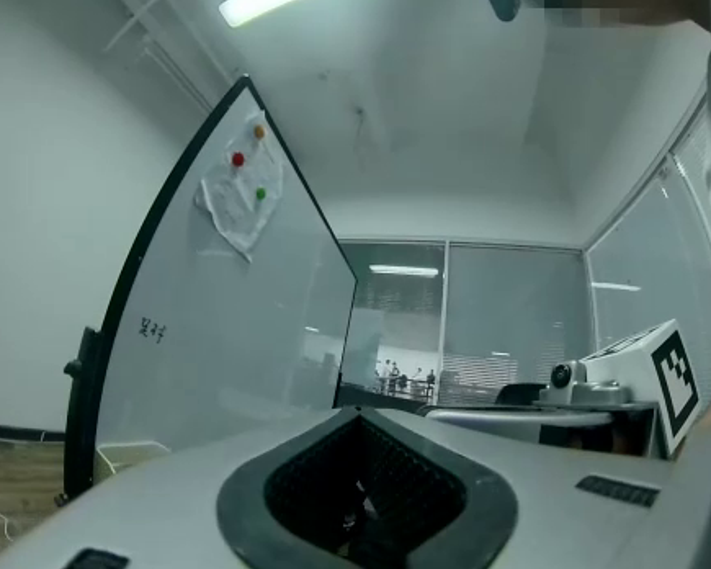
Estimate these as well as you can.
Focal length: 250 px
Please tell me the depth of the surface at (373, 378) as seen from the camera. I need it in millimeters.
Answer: Roughly 1930 millimeters.
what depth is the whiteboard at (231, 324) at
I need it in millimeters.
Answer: Around 502 millimeters.
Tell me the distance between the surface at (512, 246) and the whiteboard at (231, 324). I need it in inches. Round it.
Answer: About 89 inches, straight-line.
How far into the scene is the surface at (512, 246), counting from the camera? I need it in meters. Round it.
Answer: Around 1.96 meters.
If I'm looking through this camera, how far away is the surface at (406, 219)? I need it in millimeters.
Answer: 2317 millimeters or so.
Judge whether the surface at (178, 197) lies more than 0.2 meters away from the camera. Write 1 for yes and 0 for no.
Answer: 1
